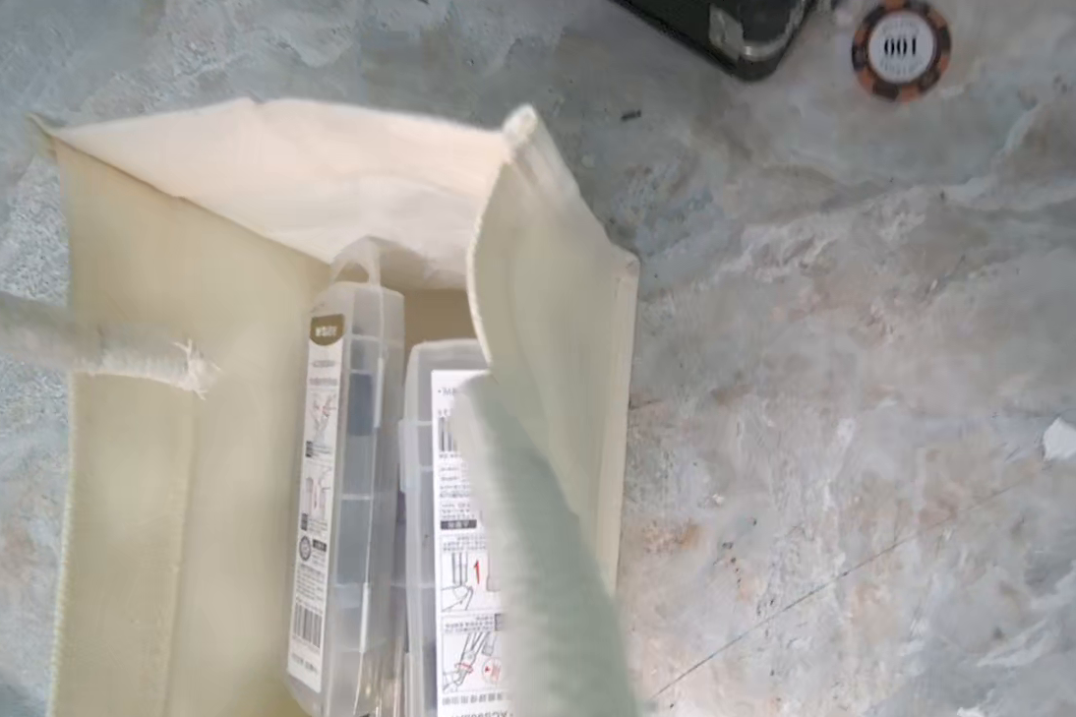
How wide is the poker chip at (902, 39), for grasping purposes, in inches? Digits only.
1.7
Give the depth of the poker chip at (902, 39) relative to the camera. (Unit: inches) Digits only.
11.3
